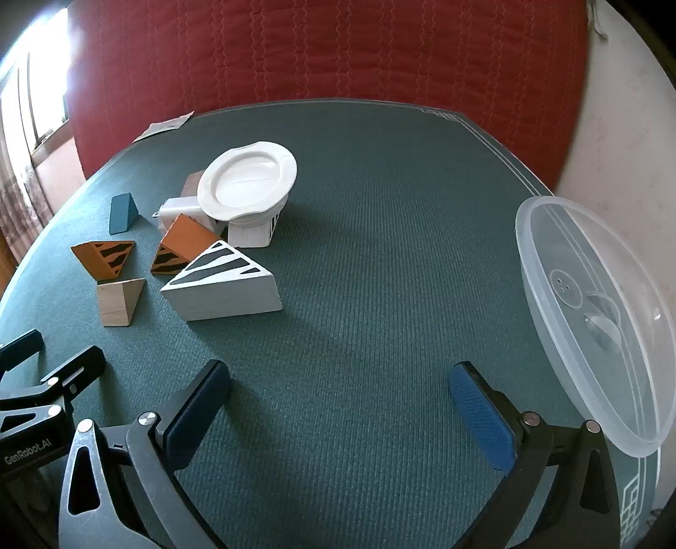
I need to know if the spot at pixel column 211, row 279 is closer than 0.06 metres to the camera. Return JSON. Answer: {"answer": false}
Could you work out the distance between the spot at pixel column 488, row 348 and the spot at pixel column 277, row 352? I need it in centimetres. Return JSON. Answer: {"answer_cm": 10.5}
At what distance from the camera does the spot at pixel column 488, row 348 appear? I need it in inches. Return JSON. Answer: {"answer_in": 4.6}
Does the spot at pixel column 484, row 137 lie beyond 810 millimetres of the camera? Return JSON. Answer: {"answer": false}
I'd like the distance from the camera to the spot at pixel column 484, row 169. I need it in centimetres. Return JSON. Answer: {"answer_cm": 25.2}
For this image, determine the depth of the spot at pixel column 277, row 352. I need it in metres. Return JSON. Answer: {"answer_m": 0.116}
